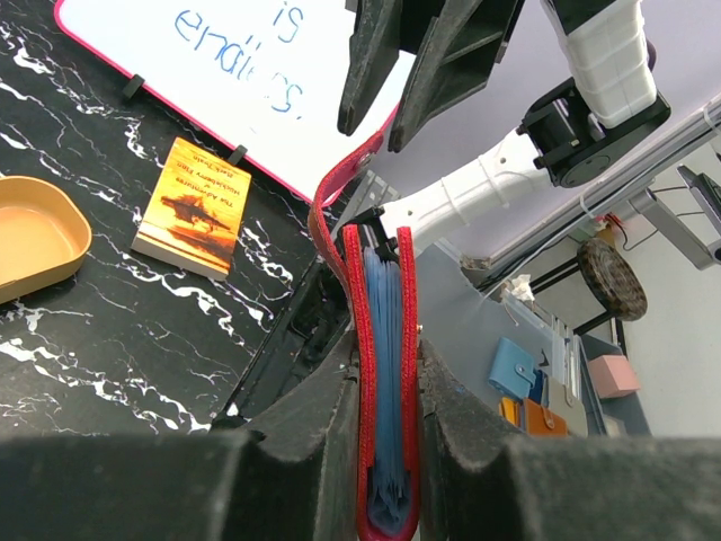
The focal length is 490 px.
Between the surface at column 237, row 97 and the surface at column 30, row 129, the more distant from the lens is the surface at column 237, row 97.
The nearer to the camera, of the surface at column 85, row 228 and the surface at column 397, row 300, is the surface at column 397, row 300.
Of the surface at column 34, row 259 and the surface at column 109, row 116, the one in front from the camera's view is the surface at column 34, row 259.
